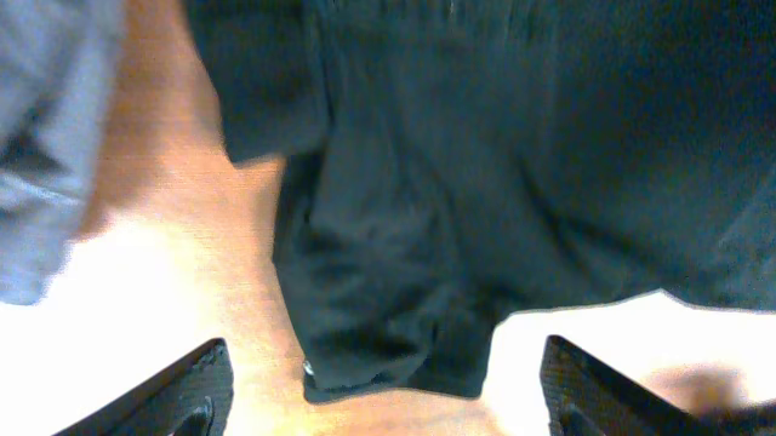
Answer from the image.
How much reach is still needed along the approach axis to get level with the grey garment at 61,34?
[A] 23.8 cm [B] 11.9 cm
B
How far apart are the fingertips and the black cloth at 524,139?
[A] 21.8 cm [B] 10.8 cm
A
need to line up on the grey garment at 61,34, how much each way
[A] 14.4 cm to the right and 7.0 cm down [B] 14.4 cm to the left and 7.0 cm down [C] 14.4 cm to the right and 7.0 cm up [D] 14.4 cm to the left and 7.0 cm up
D
